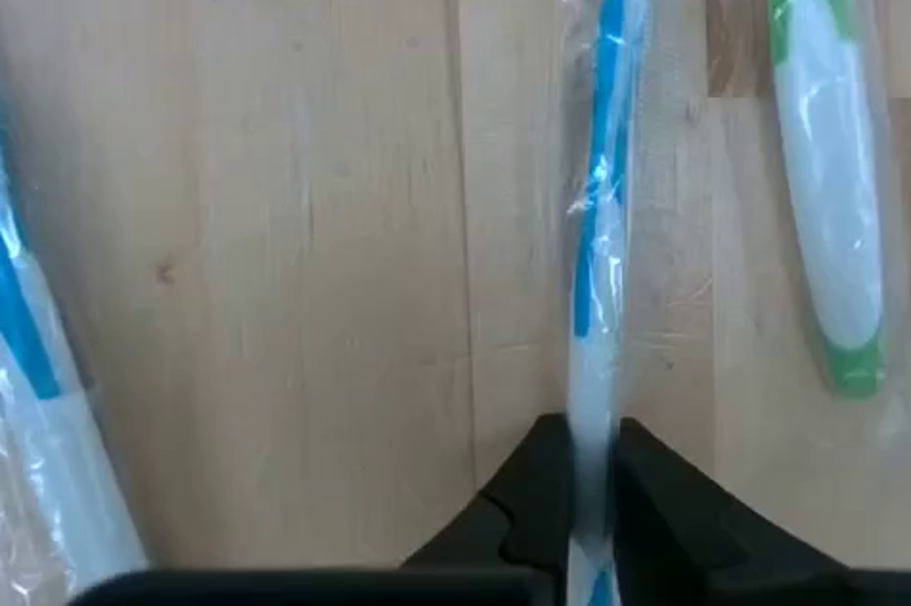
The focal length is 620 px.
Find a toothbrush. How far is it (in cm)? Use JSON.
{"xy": [816, 31], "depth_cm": 9.4}
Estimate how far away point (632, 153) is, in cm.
9.7
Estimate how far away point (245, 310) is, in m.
0.092
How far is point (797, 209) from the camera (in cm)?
10.0
